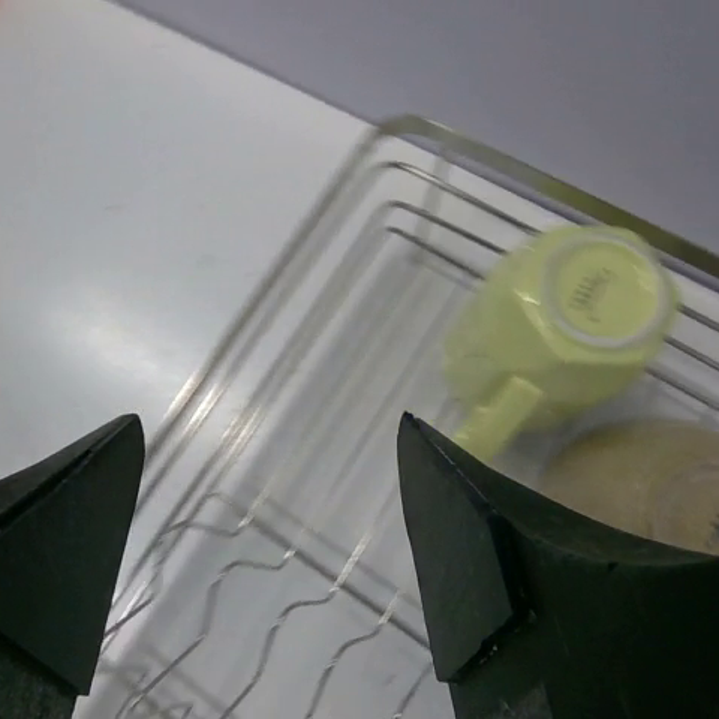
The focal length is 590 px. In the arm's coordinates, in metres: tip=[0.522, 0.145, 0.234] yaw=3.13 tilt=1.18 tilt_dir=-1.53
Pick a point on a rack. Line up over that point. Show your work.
Rack: at (268, 599)
Going straight down, the gripper lands at: (324, 491)
Gap right in the image ≈ -0.032 m
Gap up in the image ≈ -0.060 m
Image right, in the arm's axes = (cos(yaw), sin(yaw)) = (cos(3.13), sin(3.13)) = (-1.000, 0.012)
Image up, in the arm's axes = (-sin(yaw), cos(yaw)) = (-0.012, -1.000)
Move = gap right × image right + gap up × image up = -0.032 × (-1.000, 0.012) + (-0.060) × (-0.012, -1.000) = (0.033, 0.060) m
Target = tip + move = (0.522, 0.145) + (0.033, 0.060) = (0.555, 0.205) m
Distance to move = √(0.033² + 0.060²) = 0.068 m
Already lined up (within 0.02 m)? 0.068 ≥ 0.02, so no
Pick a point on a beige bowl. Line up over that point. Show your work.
Beige bowl: at (664, 480)
Going straight down, the gripper lands at: (324, 491)
Gap right in the image ≈ 0.153 m
Gap up in the image ≈ -0.002 m
Image right, in the arm's axes = (cos(yaw), sin(yaw)) = (cos(3.13), sin(3.13)) = (-1.000, 0.012)
Image up, in the arm's axes = (-sin(yaw), cos(yaw)) = (-0.012, -1.000)
Move = gap right × image right + gap up × image up = 0.153 × (-1.000, 0.012) + (-0.002) × (-0.012, -1.000) = (-0.153, 0.004) m
Target = tip + move = (0.522, 0.145) + (-0.153, 0.004) = (0.369, 0.149) m
Distance to move = √((-0.153)² + 0.004²) = 0.153 m
Already lined up (within 0.02 m)? 0.153 ≥ 0.02, so no
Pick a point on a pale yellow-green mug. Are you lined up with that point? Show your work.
Pale yellow-green mug: at (571, 313)
Going straight down, the gripper lands at: (324, 491)
Gap right in the image ≈ 0.106 m
Gap up in the image ≈ 0.057 m
Image right, in the arm's axes = (cos(yaw), sin(yaw)) = (cos(3.13), sin(3.13)) = (-1.000, 0.012)
Image up, in the arm's axes = (-sin(yaw), cos(yaw)) = (-0.012, -1.000)
Move = gap right × image right + gap up × image up = 0.106 × (-1.000, 0.012) + 0.057 × (-0.012, -1.000) = (-0.107, -0.056) m
Target = tip + move = (0.522, 0.145) + (-0.107, -0.056) = (0.415, 0.089) m
Distance to move = √((-0.107)² + (-0.056)²) = 0.121 m
Lined up (within 0.02 m)? 0.121 ≥ 0.02, so no
